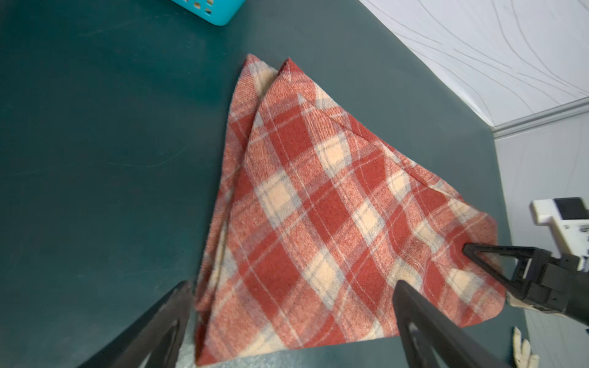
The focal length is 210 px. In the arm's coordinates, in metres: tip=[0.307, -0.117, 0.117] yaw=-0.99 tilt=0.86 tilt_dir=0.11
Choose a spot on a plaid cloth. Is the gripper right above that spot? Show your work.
Plaid cloth: at (336, 220)
Spot straight below the gripper: (234, 271)
Error right in the image ≈ 0.118 m
Error up in the image ≈ 0.046 m
Image right, in the arm's axes = (cos(yaw), sin(yaw)) = (cos(-0.99), sin(-0.99)) = (0.549, -0.836)
Image up, in the arm's axes = (-sin(yaw), cos(yaw)) = (0.836, 0.549)
Move = error right * image right + error up * image up = 0.118 * (0.549, -0.836) + 0.046 * (0.836, 0.549) = (0.103, -0.073) m
Goal = tip + move = (0.307, -0.117) + (0.103, -0.073) = (0.410, -0.190) m
Length of the move = sqrt(0.103^2 + (-0.073)^2) = 0.126 m
Lined up (within 0.02 m)? 0.126 >= 0.02, so no
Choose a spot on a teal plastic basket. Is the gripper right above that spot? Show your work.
Teal plastic basket: at (213, 16)
Spot straight below the gripper: (234, 271)
Error right in the image ≈ -0.042 m
Error up in the image ≈ 0.231 m
Image right, in the arm's axes = (cos(yaw), sin(yaw)) = (cos(-0.99), sin(-0.99)) = (0.549, -0.836)
Image up, in the arm's axes = (-sin(yaw), cos(yaw)) = (0.836, 0.549)
Move = error right * image right + error up * image up = -0.042 * (0.549, -0.836) + 0.231 * (0.836, 0.549) = (0.170, 0.162) m
Goal = tip + move = (0.307, -0.117) + (0.170, 0.162) = (0.477, 0.045) m
Length of the move = sqrt(0.170^2 + 0.162^2) = 0.235 m
Lined up (within 0.02 m)? 0.235 >= 0.02, so no
